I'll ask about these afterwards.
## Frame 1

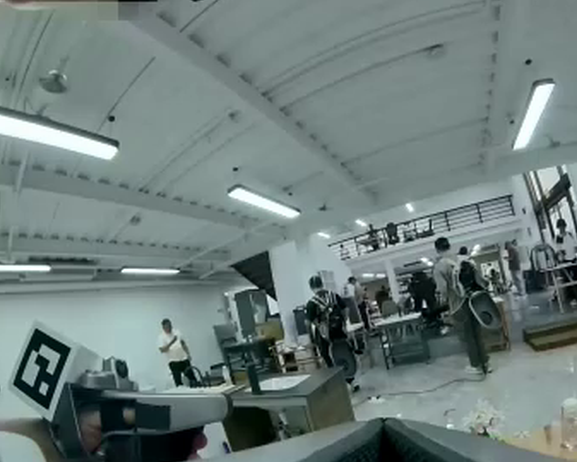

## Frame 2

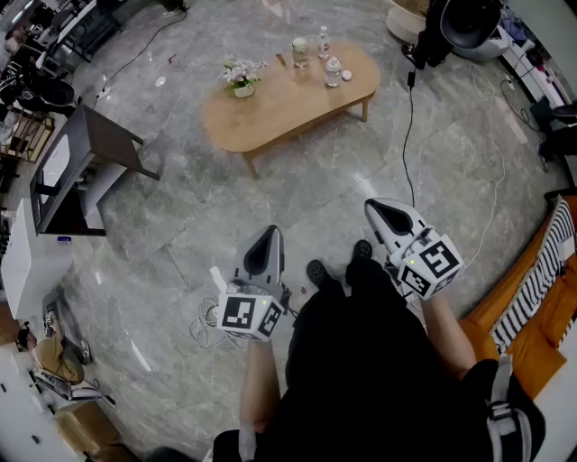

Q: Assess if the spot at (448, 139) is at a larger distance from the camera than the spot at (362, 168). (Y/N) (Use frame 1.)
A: N
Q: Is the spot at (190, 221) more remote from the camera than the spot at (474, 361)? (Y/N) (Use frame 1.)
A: Y
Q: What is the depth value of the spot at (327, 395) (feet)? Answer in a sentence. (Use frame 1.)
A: It's 4.3 feet away.
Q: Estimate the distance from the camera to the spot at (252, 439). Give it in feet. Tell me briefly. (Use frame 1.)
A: Depth: 5.3 feet.
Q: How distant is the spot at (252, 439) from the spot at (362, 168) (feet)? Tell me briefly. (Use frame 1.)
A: About 10.6 feet, straight-line.
